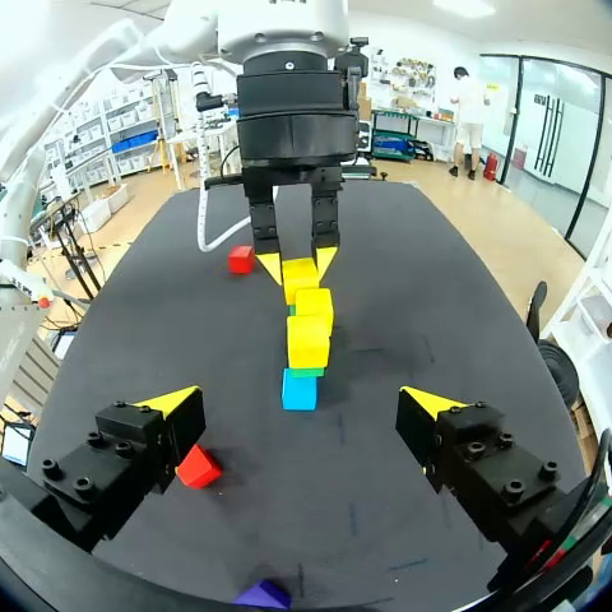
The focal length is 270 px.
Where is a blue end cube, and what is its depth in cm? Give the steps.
Location: (298, 389)
Endpoints: (282, 390), (318, 390)
Apparent size = 318 - 282 = 36 px
Physical size ~ 3.2 cm
Depth = focal length * physical size / apparent size = 270 * 3.2 / 36 = 24.0 cm
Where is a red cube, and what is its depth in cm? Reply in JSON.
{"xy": [198, 468], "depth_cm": 16.9}
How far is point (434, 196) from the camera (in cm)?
252.3
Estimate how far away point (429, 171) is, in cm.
320.4
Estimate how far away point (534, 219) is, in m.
2.41
